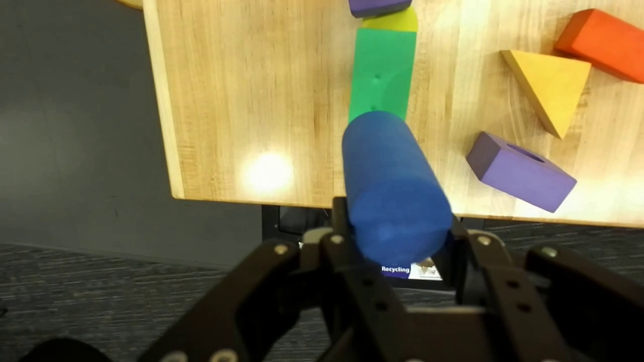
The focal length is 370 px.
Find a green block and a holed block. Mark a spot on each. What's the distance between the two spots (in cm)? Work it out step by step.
Green block: at (380, 76), depth ≈ 23.2 cm
Holed block: at (523, 173), depth ≈ 34.0 cm
Difference in the image plane ≈ 16.0 cm
Depth difference = 34.0 − 23.2 = 10.8 cm
Straight-line distance = √(difference in the image plane² + depth difference²) = √(16.0² + 10.8²) = 19.3 cm
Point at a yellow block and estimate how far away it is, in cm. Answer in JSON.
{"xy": [397, 23], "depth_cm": 24.8}
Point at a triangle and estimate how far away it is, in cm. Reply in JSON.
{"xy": [551, 88], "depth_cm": 34.8}
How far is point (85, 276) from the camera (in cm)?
202.6
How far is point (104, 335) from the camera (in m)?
2.139
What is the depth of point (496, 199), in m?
0.431
